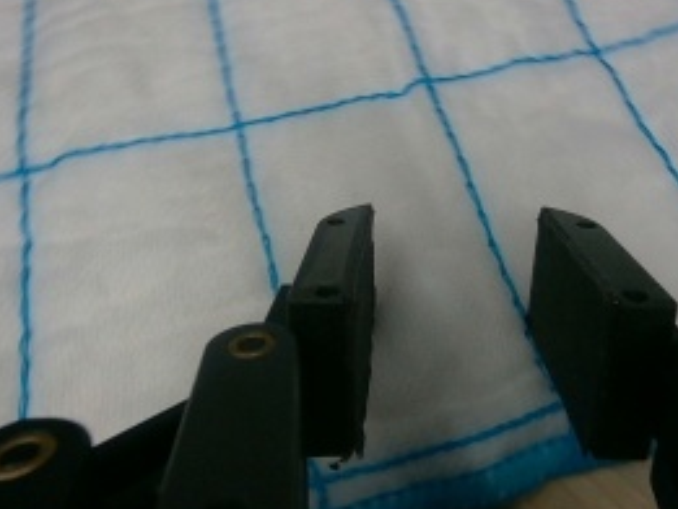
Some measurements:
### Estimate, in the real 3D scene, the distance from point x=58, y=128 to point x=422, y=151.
11.5 centimeters

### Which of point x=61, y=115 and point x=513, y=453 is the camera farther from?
Point x=61, y=115

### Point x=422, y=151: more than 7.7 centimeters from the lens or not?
Yep

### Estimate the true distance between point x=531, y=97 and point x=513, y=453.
11.3 centimeters

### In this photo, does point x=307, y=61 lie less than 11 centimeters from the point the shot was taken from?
Nope

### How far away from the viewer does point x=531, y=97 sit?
18.1 centimeters

